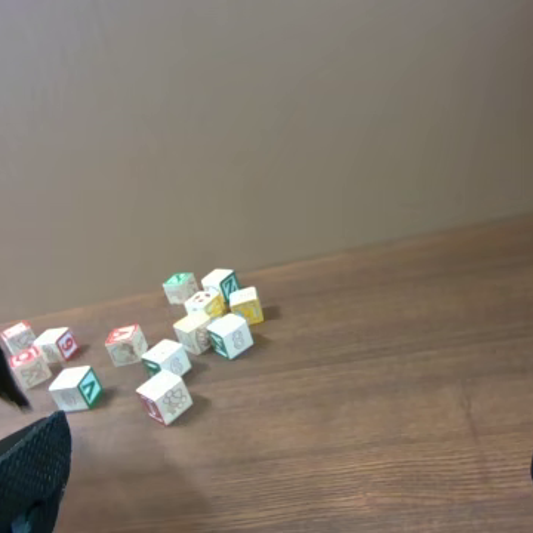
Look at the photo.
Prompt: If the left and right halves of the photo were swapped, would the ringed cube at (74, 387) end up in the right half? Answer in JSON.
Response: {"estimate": "yes"}

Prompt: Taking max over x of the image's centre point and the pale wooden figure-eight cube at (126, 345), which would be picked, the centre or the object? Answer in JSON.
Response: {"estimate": "the centre"}

